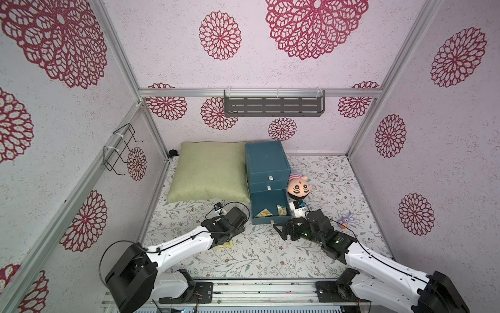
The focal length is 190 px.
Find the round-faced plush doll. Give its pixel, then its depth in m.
(298, 188), 0.974 m
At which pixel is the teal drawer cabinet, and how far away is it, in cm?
(268, 166), 89.2 cm
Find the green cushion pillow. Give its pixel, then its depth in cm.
(221, 174), 97.5 cm
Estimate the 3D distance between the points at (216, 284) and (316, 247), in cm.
46.2
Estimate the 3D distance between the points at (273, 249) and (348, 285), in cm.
31.9
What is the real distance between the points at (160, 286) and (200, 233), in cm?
16.4
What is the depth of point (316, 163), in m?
1.202
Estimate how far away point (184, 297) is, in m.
0.659
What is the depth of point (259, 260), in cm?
83.6
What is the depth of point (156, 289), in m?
0.508
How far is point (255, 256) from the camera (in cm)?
85.0
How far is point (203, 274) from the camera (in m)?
0.804
